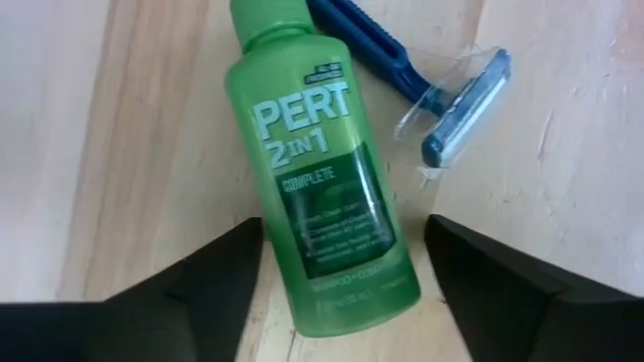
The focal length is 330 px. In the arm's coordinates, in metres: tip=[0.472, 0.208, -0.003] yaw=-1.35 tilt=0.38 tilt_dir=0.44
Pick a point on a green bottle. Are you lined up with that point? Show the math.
Green bottle: pixel (336, 236)
Going straight down, the gripper lands at: (352, 235)
Offset right in the image ≈ -0.004 m
Offset up in the image ≈ 0.005 m
Image right, in the arm's axes = (cos(yaw), sin(yaw)) = (cos(-1.35), sin(-1.35)) = (0.219, -0.976)
Image up, in the arm's axes = (-sin(yaw), cos(yaw)) = (0.976, 0.219)
Move = offset right × image right + offset up × image up = -0.004 × (0.219, -0.976) + 0.005 × (0.976, 0.219) = (0.004, 0.005) m
New position = tip + move = (0.472, 0.208) + (0.004, 0.005) = (0.476, 0.213) m
Distance to move = √(0.004² + 0.005²) = 0.006 m
Lined up (within 0.02 m)? 0.006 < 0.02, so yes
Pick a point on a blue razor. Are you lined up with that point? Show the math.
Blue razor: pixel (340, 18)
Going straight down, the gripper lands at: (352, 235)
Offset right in the image ≈ -0.004 m
Offset up in the image ≈ 0.068 m
Image right, in the arm's axes = (cos(yaw), sin(yaw)) = (cos(-1.35), sin(-1.35)) = (0.219, -0.976)
Image up, in the arm's axes = (-sin(yaw), cos(yaw)) = (0.976, 0.219)
Move = offset right × image right + offset up × image up = -0.004 × (0.219, -0.976) + 0.068 × (0.976, 0.219) = (0.065, 0.019) m
New position = tip + move = (0.472, 0.208) + (0.065, 0.019) = (0.537, 0.227) m
Distance to move = √(0.065² + 0.019²) = 0.068 m
Lined up (within 0.02 m)? 0.068 ≥ 0.02, so no
